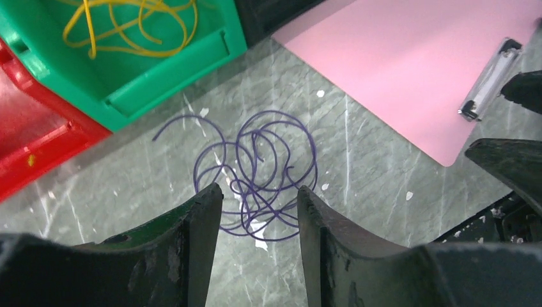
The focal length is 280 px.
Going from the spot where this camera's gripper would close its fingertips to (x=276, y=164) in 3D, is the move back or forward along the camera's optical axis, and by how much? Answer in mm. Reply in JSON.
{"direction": "forward", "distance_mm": 119}

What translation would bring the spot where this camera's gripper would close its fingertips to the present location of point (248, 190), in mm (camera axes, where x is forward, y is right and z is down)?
(120, -15, 17)

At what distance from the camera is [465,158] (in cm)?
32.5

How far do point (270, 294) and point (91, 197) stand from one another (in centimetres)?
20.1

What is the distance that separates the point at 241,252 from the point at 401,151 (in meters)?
0.202

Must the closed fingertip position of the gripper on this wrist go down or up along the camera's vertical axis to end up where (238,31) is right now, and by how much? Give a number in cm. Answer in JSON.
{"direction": "up", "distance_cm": 10.6}

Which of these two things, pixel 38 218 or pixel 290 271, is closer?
pixel 38 218

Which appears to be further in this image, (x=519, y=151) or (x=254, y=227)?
(x=254, y=227)

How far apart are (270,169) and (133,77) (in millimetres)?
144

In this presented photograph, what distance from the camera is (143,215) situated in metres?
0.250

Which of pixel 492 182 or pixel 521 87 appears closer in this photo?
pixel 521 87

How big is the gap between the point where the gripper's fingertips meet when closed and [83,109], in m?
0.125

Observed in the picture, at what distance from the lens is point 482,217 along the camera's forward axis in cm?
34.7

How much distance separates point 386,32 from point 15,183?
33.6 centimetres

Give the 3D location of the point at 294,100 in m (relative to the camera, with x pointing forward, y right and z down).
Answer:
(0.264, 0.024, -0.053)

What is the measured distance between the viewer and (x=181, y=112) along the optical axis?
0.242 metres

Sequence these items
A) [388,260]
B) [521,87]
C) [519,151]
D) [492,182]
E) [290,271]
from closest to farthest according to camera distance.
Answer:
[388,260]
[519,151]
[521,87]
[290,271]
[492,182]

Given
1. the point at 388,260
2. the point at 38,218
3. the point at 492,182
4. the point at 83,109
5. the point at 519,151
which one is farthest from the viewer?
the point at 492,182

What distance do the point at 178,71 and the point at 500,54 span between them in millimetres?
345

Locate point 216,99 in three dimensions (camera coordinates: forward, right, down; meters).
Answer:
(0.247, -0.048, -0.050)

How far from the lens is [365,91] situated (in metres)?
0.277

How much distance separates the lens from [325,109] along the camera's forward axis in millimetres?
273

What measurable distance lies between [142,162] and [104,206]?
5.1 cm

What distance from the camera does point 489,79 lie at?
306mm

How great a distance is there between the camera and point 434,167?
1.039ft

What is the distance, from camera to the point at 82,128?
7.33 inches

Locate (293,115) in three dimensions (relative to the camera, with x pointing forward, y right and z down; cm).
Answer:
(26.6, 2.3, -3.8)
